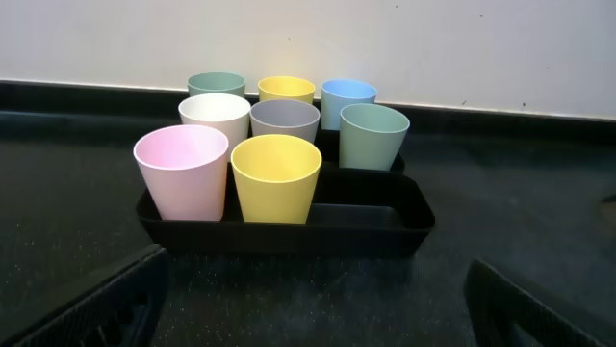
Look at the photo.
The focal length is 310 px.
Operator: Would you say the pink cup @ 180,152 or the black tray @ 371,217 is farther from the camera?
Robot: black tray
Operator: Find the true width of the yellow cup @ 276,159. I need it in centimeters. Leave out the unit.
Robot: 7
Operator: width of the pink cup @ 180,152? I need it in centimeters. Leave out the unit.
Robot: 7
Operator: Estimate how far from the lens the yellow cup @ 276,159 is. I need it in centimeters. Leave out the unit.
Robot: 31
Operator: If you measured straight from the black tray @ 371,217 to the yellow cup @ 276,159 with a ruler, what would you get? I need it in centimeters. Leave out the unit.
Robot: 13
